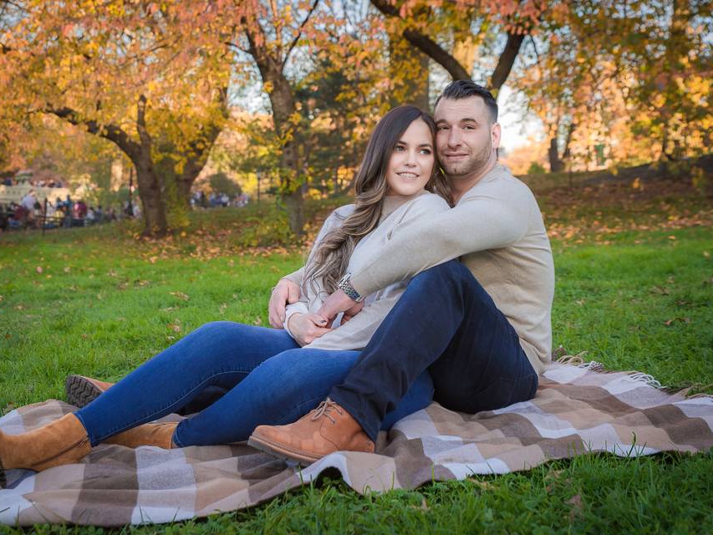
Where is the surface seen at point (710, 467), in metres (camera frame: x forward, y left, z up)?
(2.27, -1.29, -0.73)

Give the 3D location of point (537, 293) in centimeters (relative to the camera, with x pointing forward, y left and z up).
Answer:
(302, -88, -13)

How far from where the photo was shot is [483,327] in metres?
2.66

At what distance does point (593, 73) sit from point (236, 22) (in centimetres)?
735

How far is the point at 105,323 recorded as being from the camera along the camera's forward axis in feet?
18.9

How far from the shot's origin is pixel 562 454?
2474 millimetres

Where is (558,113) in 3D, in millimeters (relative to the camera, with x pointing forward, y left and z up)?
(14459, -4697, 3585)

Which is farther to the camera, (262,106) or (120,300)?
(262,106)

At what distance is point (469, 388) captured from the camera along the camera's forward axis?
291cm

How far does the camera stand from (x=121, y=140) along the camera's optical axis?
16276 millimetres

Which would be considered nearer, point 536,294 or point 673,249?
point 536,294

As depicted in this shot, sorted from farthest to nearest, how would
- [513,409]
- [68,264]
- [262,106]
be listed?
[262,106] → [68,264] → [513,409]

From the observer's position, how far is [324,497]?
2.15 metres

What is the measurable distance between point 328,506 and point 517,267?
1.48m

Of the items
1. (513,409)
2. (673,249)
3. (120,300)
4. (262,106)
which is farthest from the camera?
(262,106)

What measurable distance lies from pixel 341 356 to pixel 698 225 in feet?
40.2

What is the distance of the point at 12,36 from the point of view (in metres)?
12.3

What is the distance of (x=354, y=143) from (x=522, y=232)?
2047cm

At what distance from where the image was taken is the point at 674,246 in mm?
10212

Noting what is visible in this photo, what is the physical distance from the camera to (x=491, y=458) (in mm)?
2449

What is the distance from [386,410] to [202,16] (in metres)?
8.99

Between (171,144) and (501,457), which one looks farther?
(171,144)

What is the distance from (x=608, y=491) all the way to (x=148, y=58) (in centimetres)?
1192
